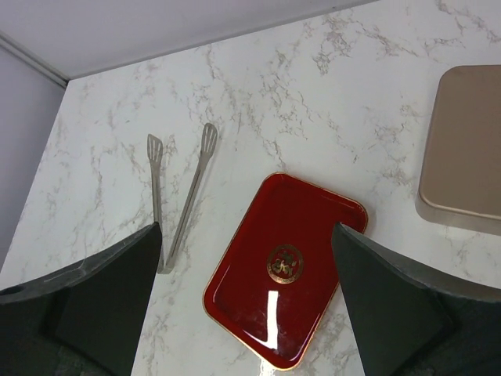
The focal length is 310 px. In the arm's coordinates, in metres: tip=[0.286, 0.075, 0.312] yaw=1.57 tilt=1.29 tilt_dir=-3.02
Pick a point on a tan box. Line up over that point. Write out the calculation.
Tan box: at (459, 184)
Spot straight below the gripper: (342, 285)
Offset right in the image ≈ 0.145 m
Offset up in the image ≈ 0.088 m
Image right, in the arm's axes = (cos(yaw), sin(yaw)) = (cos(1.57), sin(1.57)) = (0.001, 1.000)
Image up, in the arm's axes = (-sin(yaw), cos(yaw)) = (-1.000, 0.001)
Move = offset right × image right + offset up × image up = 0.145 × (0.001, 1.000) + 0.088 × (-1.000, 0.001) = (-0.088, 0.145) m
New position = tip + move = (0.286, 0.075) + (-0.088, 0.145) = (0.198, 0.220) m
Distance to move = √((-0.088)² + 0.145²) = 0.170 m
Lined up before the move (within 0.02 m)? 0.170 ≥ 0.02, so no
